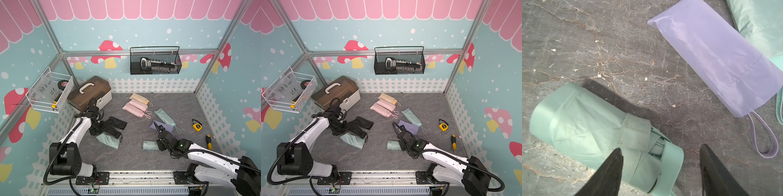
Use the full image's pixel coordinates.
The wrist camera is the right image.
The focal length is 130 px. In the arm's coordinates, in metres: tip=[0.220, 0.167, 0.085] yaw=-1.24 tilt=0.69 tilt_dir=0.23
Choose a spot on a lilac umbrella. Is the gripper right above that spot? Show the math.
Lilac umbrella: at (716, 55)
Spot straight below the gripper: (656, 146)
Gap right in the image ≈ 0.074 m
Gap up in the image ≈ 0.101 m
Image right, in the arm's axes = (cos(yaw), sin(yaw)) = (cos(-1.24), sin(-1.24)) = (0.325, -0.946)
Image up, in the arm's axes = (-sin(yaw), cos(yaw)) = (0.946, 0.325)
Move = gap right × image right + gap up × image up = 0.074 × (0.325, -0.946) + 0.101 × (0.946, 0.325) = (0.120, -0.037) m
Goal = tip + move = (0.220, 0.167) + (0.120, -0.037) = (0.340, 0.130) m
Distance to move = √(0.120² + (-0.037)²) = 0.126 m
Lined up (within 0.02 m)? 0.126 ≥ 0.02, so no
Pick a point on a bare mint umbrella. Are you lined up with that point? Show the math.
Bare mint umbrella: at (583, 129)
Spot straight below the gripper: (656, 146)
Gap right in the image ≈ -0.071 m
Gap up in the image ≈ 0.017 m
Image right, in the arm's axes = (cos(yaw), sin(yaw)) = (cos(-1.24), sin(-1.24)) = (0.325, -0.946)
Image up, in the arm's axes = (-sin(yaw), cos(yaw)) = (0.946, 0.325)
Move = gap right × image right + gap up × image up = -0.071 × (0.325, -0.946) + 0.017 × (0.946, 0.325) = (-0.007, 0.073) m
Goal = tip + move = (0.220, 0.167) + (-0.007, 0.073) = (0.213, 0.240) m
Distance to move = √((-0.007)² + 0.073²) = 0.073 m
Lined up (within 0.02 m)? 0.073 ≥ 0.02, so no
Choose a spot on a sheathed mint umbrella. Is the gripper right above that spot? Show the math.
Sheathed mint umbrella: at (759, 15)
Spot straight below the gripper: (656, 146)
Gap right in the image ≈ 0.141 m
Gap up in the image ≈ 0.159 m
Image right, in the arm's axes = (cos(yaw), sin(yaw)) = (cos(-1.24), sin(-1.24)) = (0.325, -0.946)
Image up, in the arm's axes = (-sin(yaw), cos(yaw)) = (0.946, 0.325)
Move = gap right × image right + gap up × image up = 0.141 × (0.325, -0.946) + 0.159 × (0.946, 0.325) = (0.196, -0.082) m
Goal = tip + move = (0.220, 0.167) + (0.196, -0.082) = (0.416, 0.085) m
Distance to move = √(0.196² + (-0.082)²) = 0.212 m
Lined up (within 0.02 m)? 0.212 ≥ 0.02, so no
